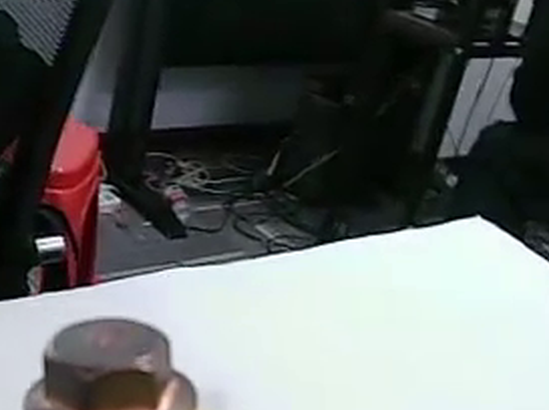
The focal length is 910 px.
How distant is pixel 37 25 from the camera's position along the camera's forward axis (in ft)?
2.53

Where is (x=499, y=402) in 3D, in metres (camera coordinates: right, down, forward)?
(0.151, 0.134, 0.635)

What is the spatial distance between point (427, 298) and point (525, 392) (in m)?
0.12

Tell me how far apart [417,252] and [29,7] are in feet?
1.30

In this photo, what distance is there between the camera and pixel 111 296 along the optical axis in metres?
0.67

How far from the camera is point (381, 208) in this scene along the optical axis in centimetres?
253.0

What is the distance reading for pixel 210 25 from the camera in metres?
2.50

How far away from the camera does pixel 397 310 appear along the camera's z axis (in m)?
0.72

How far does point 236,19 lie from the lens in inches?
99.66

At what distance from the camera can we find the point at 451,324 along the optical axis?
2.350 feet

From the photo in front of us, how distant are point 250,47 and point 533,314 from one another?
1.94 meters

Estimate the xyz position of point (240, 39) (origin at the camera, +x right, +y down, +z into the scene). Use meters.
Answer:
(-0.097, -0.465, 2.568)

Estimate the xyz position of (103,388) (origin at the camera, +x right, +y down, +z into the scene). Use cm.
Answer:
(-2.1, 2.2, 10.8)

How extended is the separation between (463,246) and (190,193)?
1677mm

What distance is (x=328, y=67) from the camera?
278.0cm

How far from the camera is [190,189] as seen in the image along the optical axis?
8.207ft
